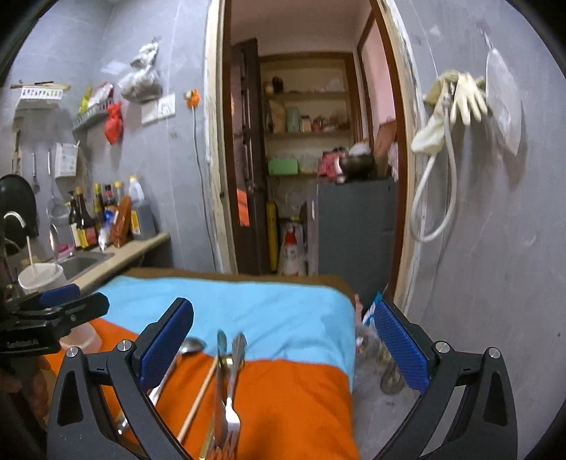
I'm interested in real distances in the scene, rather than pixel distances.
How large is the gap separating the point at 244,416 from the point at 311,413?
67mm

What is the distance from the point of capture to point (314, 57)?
4.896 ft

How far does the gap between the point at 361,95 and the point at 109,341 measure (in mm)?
2159

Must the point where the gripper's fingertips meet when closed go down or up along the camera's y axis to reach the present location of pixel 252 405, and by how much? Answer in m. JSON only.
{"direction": "down", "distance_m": 0.137}

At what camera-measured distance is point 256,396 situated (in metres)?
0.184

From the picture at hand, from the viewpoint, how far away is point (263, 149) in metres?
1.532

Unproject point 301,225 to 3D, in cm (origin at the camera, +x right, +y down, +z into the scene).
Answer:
(16.9, -8.8, 180.0)

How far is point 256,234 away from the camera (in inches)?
63.01

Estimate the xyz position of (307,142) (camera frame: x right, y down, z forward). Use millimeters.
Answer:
(252, -870, 1888)

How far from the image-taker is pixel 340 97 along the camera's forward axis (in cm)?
169.5

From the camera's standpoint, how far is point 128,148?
708mm

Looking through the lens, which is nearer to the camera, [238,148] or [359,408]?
[359,408]

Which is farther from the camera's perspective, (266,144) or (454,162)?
(266,144)

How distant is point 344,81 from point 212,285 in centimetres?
209.2

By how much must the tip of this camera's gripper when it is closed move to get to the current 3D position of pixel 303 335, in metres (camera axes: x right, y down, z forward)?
(0.029, 0.095, 0.135)

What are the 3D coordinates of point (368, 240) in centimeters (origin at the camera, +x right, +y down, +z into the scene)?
(46.8, 2.5, 109.8)

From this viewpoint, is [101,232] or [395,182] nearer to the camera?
[101,232]

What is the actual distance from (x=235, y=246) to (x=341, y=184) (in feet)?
1.897

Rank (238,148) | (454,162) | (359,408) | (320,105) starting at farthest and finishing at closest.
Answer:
(320,105) > (238,148) > (359,408) > (454,162)

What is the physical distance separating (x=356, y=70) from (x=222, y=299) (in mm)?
2123

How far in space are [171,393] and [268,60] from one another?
2.285 metres

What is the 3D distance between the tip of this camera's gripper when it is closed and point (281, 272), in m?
1.718

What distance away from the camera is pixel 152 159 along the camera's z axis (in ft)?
2.346

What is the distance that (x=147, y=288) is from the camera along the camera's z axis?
1.166 ft

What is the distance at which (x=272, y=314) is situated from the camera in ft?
0.999

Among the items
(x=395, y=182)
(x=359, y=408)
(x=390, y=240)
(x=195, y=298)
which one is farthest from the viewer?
(x=390, y=240)

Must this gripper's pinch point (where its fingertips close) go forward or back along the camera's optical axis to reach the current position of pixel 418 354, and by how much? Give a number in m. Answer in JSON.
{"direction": "back", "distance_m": 0.068}
